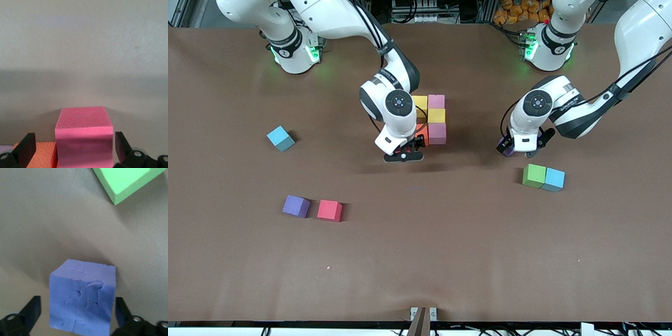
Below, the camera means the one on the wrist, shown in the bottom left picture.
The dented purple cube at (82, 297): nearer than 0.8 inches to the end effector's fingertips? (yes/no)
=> No.
